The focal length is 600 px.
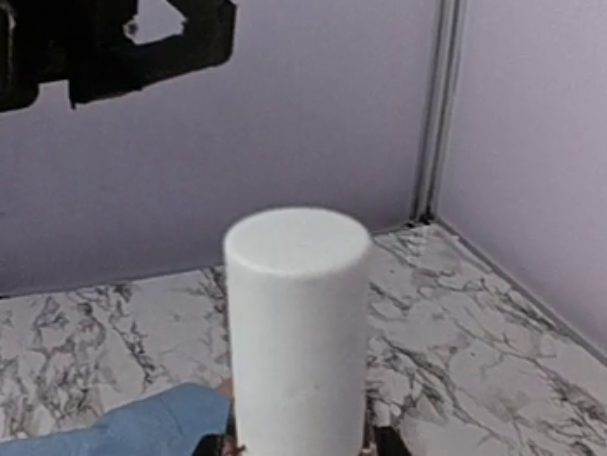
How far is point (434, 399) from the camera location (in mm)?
586

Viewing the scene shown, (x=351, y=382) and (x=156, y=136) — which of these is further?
(x=156, y=136)

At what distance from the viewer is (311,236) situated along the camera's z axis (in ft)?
0.213

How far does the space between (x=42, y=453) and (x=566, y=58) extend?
690mm

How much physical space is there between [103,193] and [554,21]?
602 mm

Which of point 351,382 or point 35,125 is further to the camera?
point 35,125

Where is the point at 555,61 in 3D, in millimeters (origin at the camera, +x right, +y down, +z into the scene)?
(312, -197, 671)

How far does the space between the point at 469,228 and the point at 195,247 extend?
40.4 centimetres

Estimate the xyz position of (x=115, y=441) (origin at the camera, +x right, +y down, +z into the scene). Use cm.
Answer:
(-15.2, 17.8, 45.7)

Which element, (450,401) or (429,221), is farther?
(429,221)

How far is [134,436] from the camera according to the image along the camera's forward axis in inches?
18.27

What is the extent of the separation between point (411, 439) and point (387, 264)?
0.303 meters

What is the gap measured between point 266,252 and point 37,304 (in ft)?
2.273

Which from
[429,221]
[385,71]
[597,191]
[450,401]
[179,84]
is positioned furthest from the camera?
[429,221]

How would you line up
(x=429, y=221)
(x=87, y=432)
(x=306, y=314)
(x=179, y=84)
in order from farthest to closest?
(x=429, y=221), (x=179, y=84), (x=87, y=432), (x=306, y=314)

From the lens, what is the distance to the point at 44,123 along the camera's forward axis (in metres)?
0.658

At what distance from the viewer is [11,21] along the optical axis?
9.3 cm

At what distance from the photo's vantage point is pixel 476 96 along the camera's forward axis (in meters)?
0.820

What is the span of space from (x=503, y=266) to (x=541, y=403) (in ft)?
0.905

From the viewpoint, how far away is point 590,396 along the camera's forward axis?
586 mm

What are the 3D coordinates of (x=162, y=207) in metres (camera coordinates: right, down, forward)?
(-0.185, -0.026, 0.773)

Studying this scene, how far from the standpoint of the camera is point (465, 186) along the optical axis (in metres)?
0.871

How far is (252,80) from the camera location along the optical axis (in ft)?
2.446
